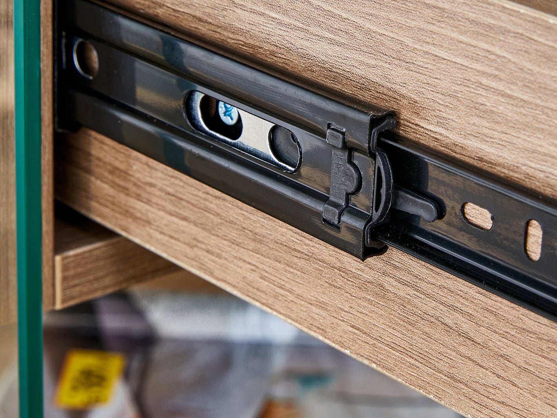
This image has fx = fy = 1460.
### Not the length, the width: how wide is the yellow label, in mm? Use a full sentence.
The real-world width of the yellow label is close to 26 mm.

